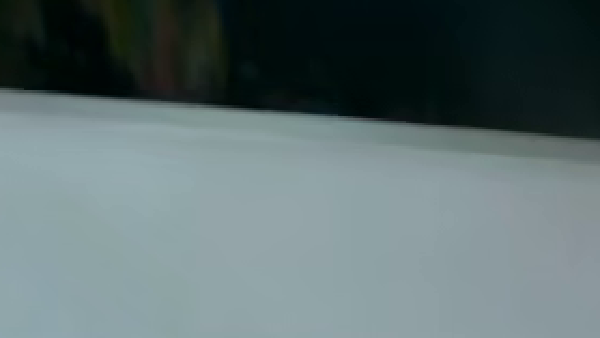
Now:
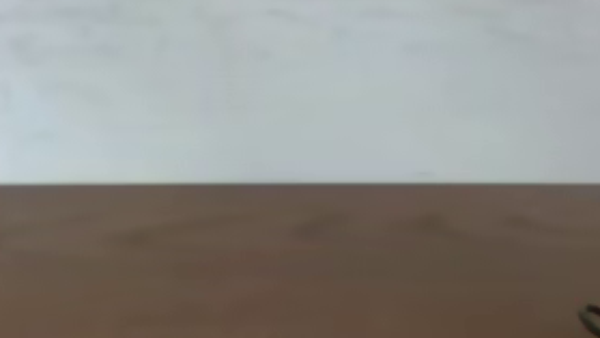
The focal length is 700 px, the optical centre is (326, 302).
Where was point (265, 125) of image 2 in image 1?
out of view
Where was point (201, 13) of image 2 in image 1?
out of view
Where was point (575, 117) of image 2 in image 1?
out of view
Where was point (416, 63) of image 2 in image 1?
out of view
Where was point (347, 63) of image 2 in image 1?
out of view
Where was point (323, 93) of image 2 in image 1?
out of view
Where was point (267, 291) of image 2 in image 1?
out of view
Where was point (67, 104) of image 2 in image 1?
out of view
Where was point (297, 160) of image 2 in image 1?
out of view
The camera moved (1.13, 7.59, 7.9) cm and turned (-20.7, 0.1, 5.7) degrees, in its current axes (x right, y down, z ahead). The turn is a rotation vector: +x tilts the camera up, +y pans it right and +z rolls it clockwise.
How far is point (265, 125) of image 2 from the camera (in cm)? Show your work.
In image 1: out of view, so can't triangulate
Estimated depth ~ 59.9 cm
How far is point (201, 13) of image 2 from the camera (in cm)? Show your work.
In image 1: out of view, so can't triangulate
Estimated depth ~ 55.1 cm
